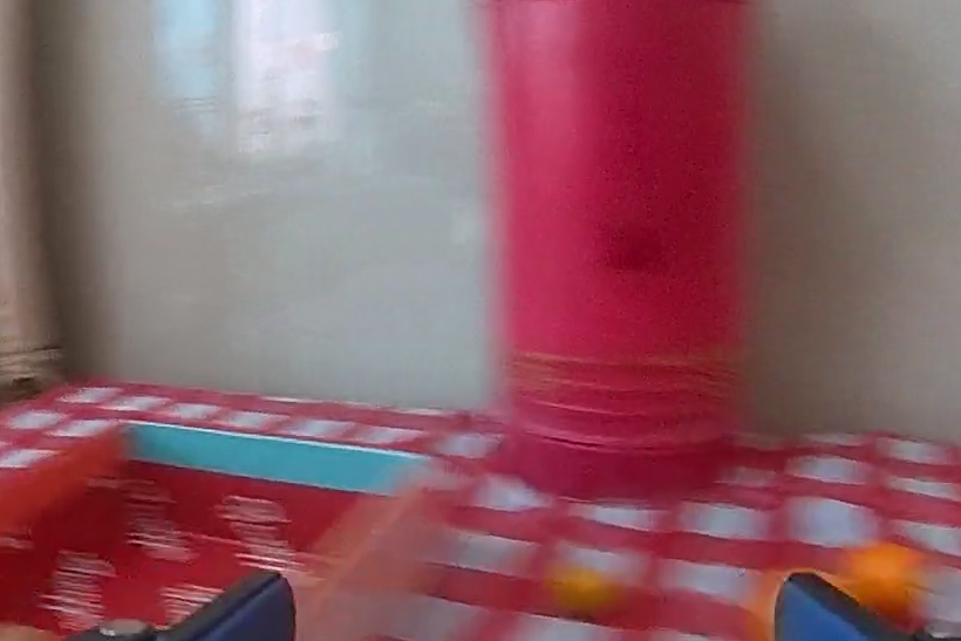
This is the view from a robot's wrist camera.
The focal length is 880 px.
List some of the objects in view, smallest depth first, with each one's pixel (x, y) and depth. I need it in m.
orange fruit: [887, 579]; 0.327 m
small yellow fruit: [577, 590]; 0.348 m

